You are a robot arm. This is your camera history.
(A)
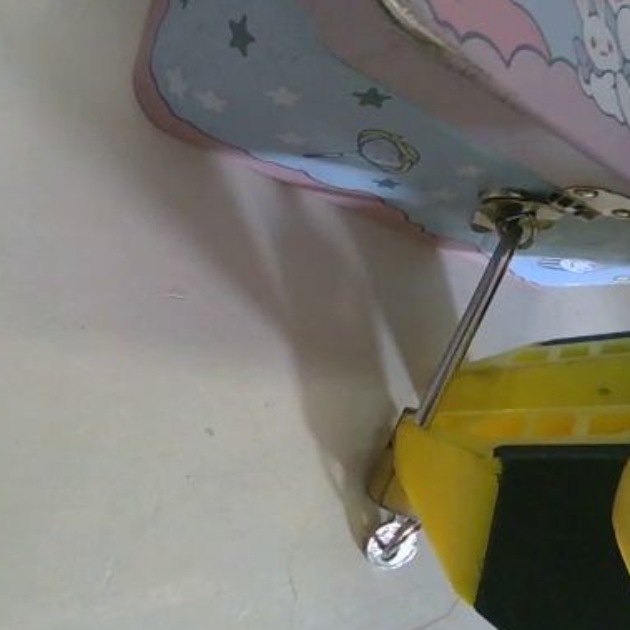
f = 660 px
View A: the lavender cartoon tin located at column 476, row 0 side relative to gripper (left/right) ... right
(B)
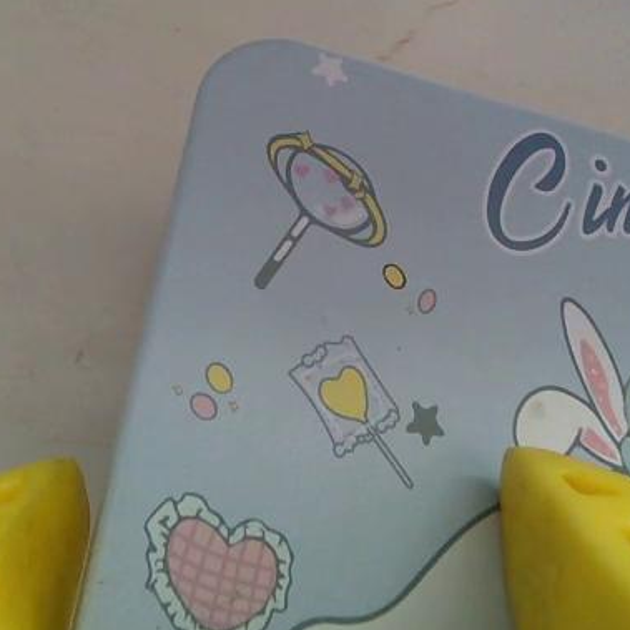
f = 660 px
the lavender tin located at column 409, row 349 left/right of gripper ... right
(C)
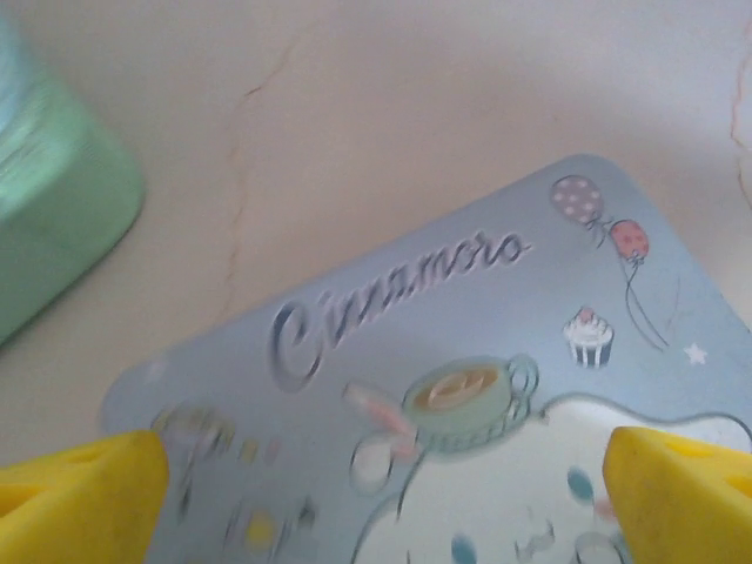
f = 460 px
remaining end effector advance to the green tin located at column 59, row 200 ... 10.8 centimetres
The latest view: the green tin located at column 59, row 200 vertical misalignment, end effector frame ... 2.2 centimetres up
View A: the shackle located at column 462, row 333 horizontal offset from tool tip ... 4.5 centimetres to the right
